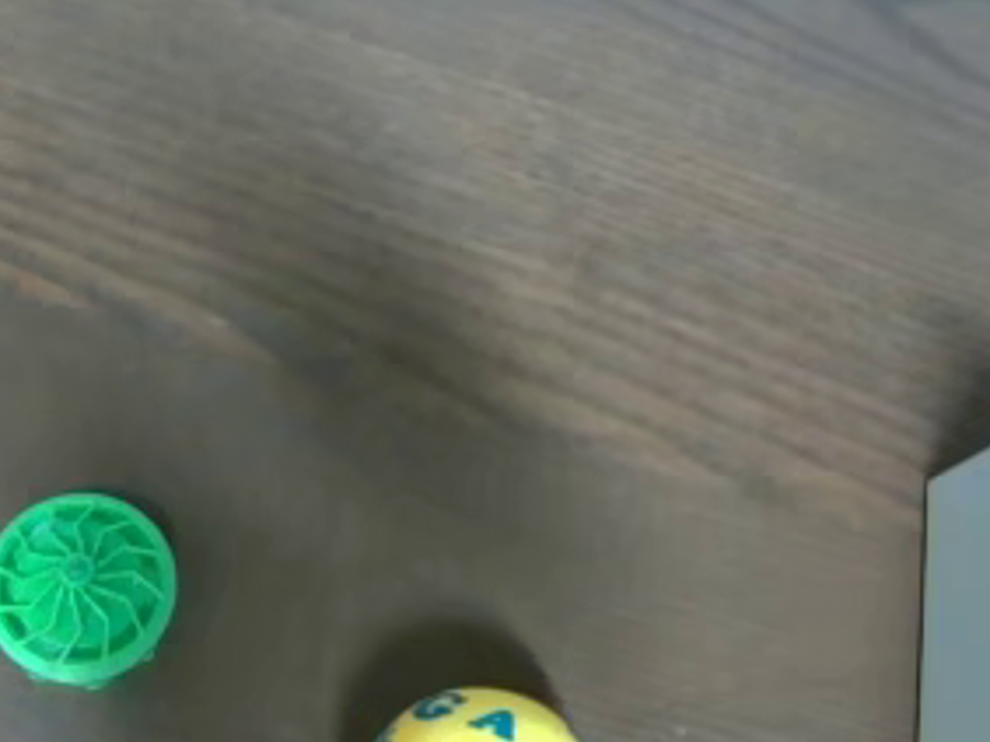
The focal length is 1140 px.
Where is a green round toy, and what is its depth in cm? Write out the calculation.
Position in the image: (82, 572)
Opposite edges: (36, 673), (122, 500)
Size in the image = sqrt((122 - 36)^2 + (673 - 500)^2) = 193 px
True size ≈ 5.1 cm
Distance = focal length * true size / size in the image = 1140 * 5.1 / 193 = 30.1 cm
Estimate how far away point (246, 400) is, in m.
0.364
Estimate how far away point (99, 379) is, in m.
0.359
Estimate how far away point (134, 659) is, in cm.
30.5
